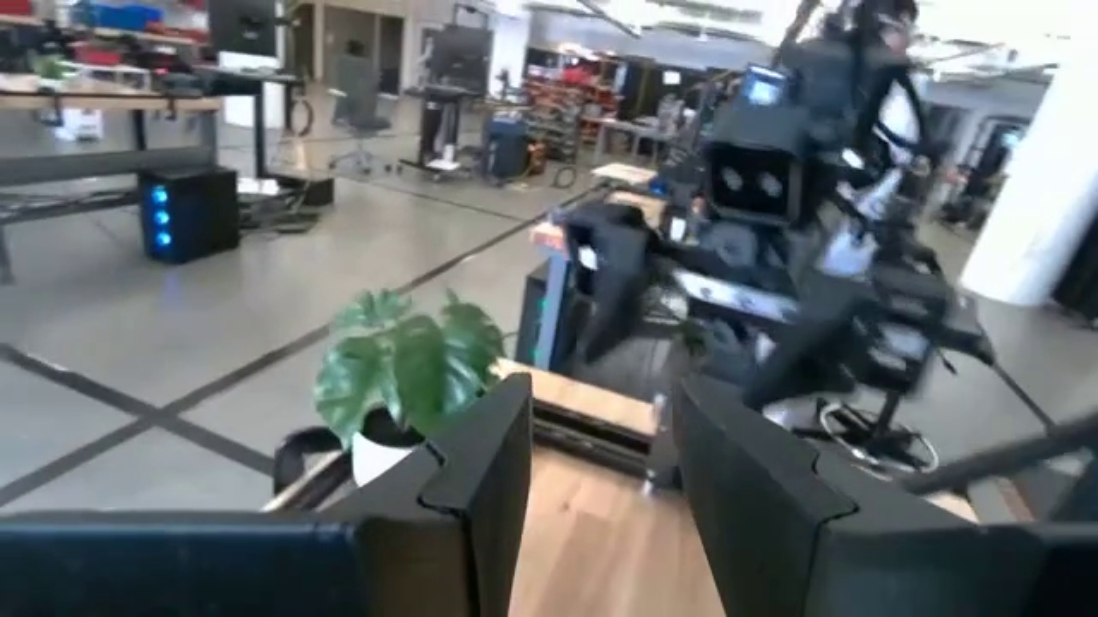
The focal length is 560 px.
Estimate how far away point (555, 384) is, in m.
0.85
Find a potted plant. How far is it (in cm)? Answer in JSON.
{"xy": [405, 369], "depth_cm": 46.6}
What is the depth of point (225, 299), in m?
2.89
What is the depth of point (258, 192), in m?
3.96
